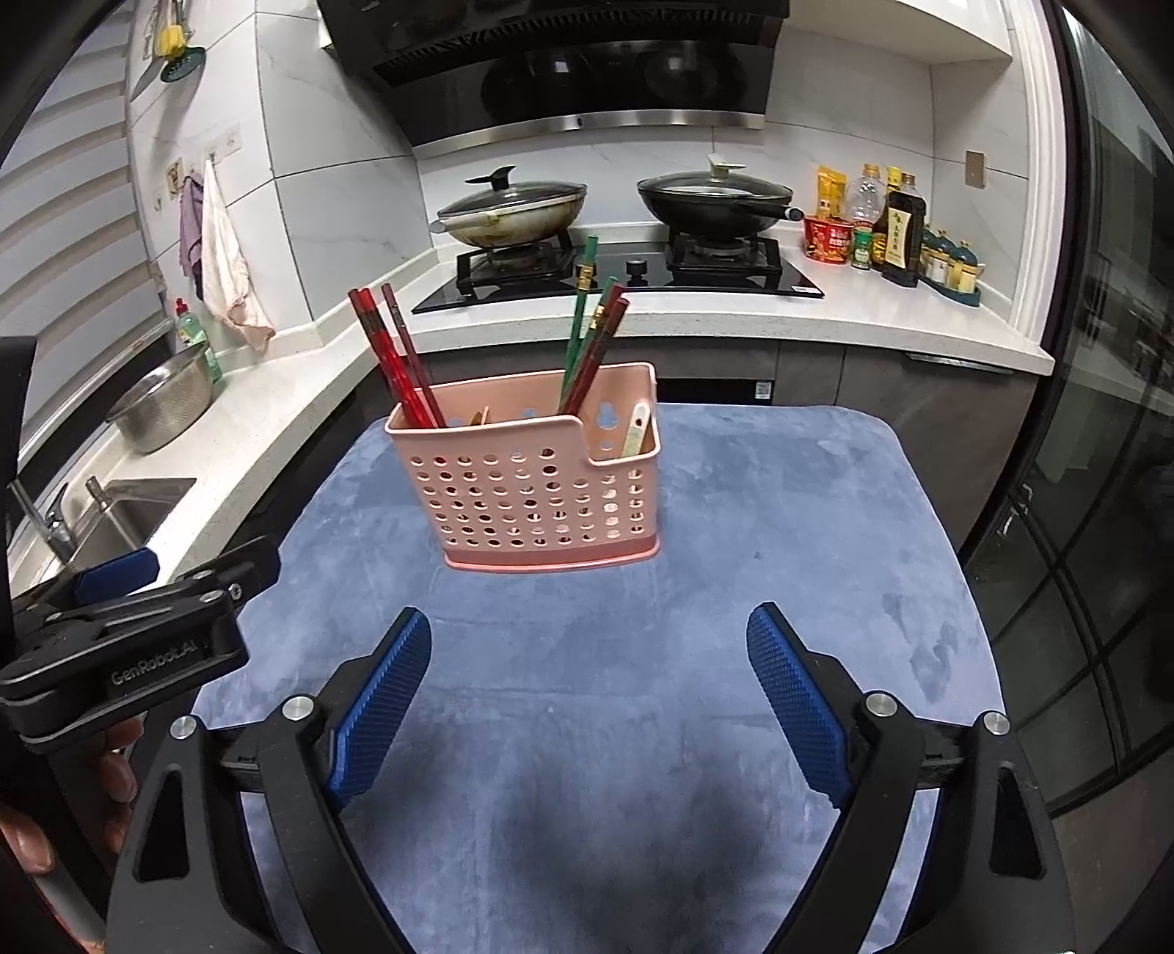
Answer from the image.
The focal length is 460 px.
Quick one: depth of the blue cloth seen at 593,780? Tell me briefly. Maybe 24.5 cm.
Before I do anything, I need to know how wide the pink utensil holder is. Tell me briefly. Close to 17.7 cm.
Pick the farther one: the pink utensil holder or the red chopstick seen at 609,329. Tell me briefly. The pink utensil holder is the more distant one.
